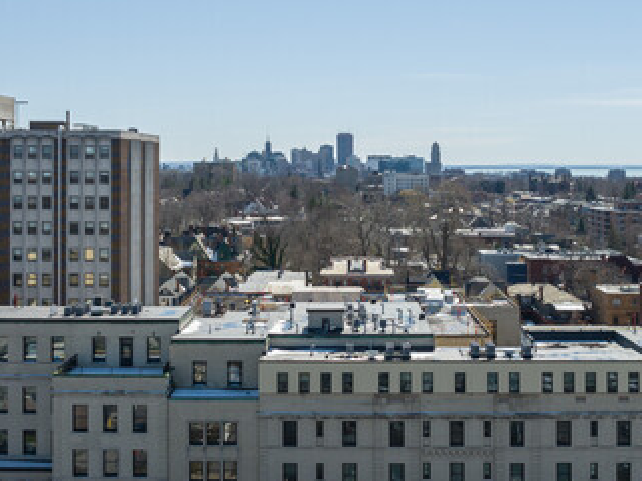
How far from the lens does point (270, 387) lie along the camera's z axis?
63.3 m

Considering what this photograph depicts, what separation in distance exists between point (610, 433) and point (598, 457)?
1739mm

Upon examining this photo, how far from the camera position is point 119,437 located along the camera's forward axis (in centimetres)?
6415

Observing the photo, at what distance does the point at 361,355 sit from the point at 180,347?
12344mm

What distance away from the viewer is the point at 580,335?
7362cm

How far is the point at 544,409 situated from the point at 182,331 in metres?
25.8

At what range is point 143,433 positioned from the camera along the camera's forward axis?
210 ft

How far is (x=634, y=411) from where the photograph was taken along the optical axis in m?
62.2

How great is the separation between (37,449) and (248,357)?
54.3ft

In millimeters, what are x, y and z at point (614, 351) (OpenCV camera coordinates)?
(20423, 7701, 66862)

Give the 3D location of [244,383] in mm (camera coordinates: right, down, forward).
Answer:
(-5174, 9711, 66168)

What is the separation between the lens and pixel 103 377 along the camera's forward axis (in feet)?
212

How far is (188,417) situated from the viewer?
209ft

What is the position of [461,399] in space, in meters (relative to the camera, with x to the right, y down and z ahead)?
(9.13, 10.29, 62.62)

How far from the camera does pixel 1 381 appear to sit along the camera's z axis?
2699 inches

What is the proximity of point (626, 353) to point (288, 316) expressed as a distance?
25.3 metres

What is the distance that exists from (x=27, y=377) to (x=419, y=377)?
27.5 m

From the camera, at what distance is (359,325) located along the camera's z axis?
70462 mm
